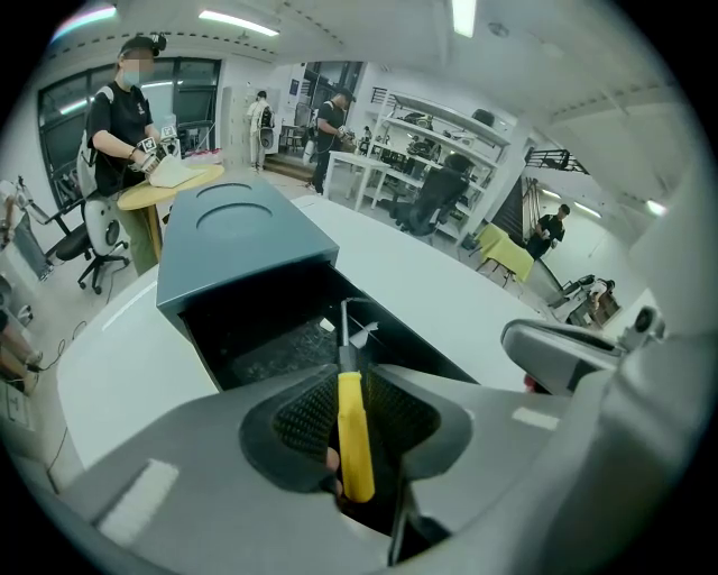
Depth reading at the surface at (290, 140) in centimeters?
396.7 cm
From where this photo was taken, how far away is the surface at (438, 261) in centimeters?
33.9 cm
How far away does the surface at (282, 160) sit from the point where this was shot in centimeters?
321.7 cm
Depth-wise, how much farther is the surface at (438, 210) than the surface at (399, 356) in centimeters?
131.5 cm
